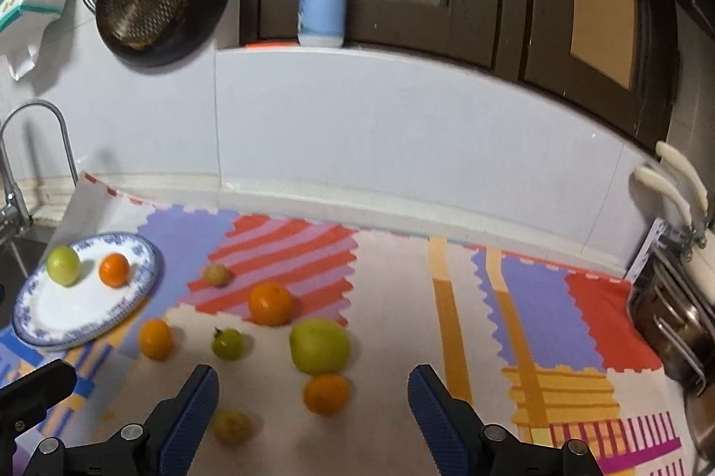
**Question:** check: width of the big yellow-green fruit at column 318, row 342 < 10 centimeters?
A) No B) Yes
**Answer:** B

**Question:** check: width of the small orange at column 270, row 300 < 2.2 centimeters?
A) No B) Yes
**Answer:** A

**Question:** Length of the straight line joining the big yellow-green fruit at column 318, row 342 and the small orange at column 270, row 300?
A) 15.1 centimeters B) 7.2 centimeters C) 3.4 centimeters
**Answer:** B

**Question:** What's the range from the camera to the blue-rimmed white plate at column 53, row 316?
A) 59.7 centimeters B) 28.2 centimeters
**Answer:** B

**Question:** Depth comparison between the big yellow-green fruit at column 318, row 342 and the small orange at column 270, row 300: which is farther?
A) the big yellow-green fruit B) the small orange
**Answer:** B

